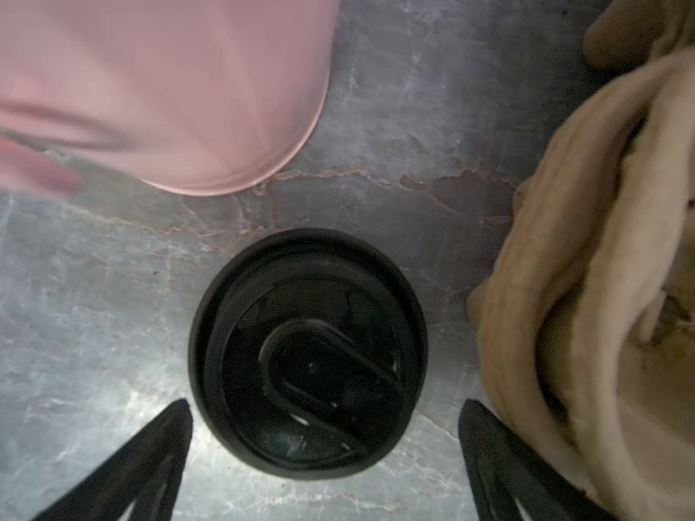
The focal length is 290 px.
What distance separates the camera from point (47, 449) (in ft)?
0.340

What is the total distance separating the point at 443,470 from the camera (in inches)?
5.16

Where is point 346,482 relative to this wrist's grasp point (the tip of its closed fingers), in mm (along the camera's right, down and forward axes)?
(8, 38, 28)

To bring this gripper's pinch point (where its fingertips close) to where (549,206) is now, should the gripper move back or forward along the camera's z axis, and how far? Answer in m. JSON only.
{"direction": "back", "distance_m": 0.025}

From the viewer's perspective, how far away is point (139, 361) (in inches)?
4.17

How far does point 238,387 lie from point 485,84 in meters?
0.140

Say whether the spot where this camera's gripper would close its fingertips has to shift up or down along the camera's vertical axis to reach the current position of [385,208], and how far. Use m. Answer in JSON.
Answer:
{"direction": "up", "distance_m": 0.067}

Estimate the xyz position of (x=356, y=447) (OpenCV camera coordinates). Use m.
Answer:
(0.002, 0.059, 0.102)

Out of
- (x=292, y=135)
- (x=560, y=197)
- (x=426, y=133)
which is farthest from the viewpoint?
(x=426, y=133)

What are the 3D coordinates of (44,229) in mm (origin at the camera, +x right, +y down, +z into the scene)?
(-109, -10, 96)

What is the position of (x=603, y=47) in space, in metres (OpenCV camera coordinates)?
(0.094, -0.074, 0.114)

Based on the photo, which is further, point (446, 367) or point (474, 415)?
point (446, 367)

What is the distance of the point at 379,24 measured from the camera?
0.358 ft

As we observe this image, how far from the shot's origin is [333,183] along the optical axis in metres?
0.112

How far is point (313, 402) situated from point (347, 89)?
10.7 cm

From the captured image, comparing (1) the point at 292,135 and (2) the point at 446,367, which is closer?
(1) the point at 292,135

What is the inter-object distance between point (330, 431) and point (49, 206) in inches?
4.88

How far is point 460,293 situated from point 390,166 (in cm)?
5.6

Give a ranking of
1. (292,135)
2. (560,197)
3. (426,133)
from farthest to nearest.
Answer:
(426,133) → (292,135) → (560,197)

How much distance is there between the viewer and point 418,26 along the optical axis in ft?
0.366

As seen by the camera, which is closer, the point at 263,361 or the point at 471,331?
the point at 263,361

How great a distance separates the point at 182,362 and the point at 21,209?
76 millimetres

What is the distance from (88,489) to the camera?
0.202 ft

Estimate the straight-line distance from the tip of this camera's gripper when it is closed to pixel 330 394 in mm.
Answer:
8

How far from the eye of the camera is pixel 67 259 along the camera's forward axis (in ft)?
0.323

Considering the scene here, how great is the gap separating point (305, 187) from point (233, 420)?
0.081m

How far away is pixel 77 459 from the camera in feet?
0.346
